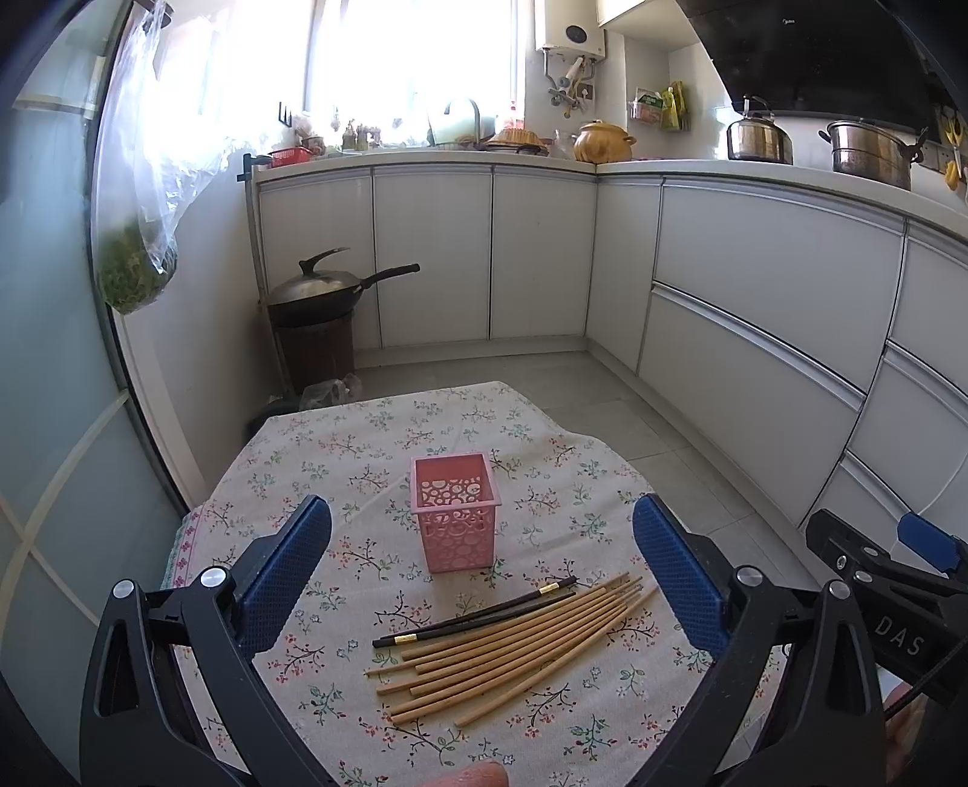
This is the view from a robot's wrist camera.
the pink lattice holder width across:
6.9 cm.
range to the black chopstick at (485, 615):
30.6 cm.
